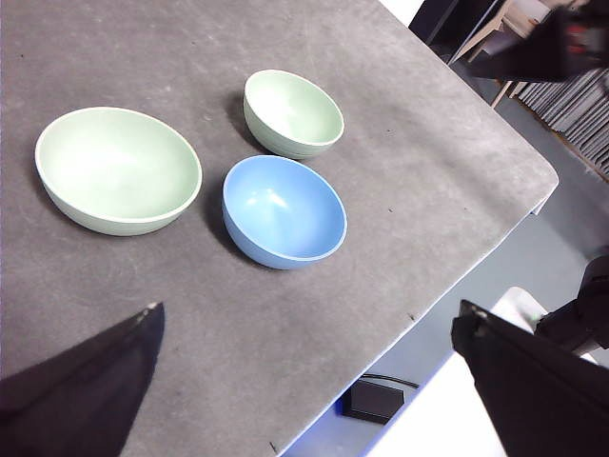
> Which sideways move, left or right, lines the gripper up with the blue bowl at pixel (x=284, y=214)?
left
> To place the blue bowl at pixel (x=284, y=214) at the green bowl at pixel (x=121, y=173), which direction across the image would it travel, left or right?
left
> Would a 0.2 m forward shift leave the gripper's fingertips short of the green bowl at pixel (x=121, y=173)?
yes
